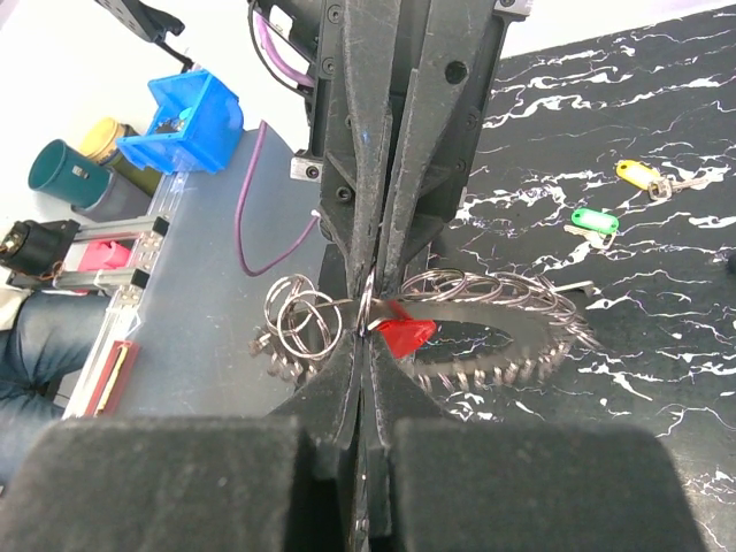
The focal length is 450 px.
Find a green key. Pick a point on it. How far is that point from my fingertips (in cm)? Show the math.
Where the fingertips would meet: at (364, 340), depth ≈ 14.9 cm
Green key: at (596, 221), depth ≈ 48.7 cm
Forward = object depth − fingertip depth = 48.7 − 14.9 = 33.8 cm
Right of the fingertips ≈ 24.9 cm
Down from the fingertips ≈ -8.4 cm
Total distance = √(forward² + right² + down²) = √(33.8² + 24.9² + (-8.4)²) = 42.8 cm
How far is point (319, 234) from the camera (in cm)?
67.0
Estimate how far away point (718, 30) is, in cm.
51.8
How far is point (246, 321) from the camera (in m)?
0.66
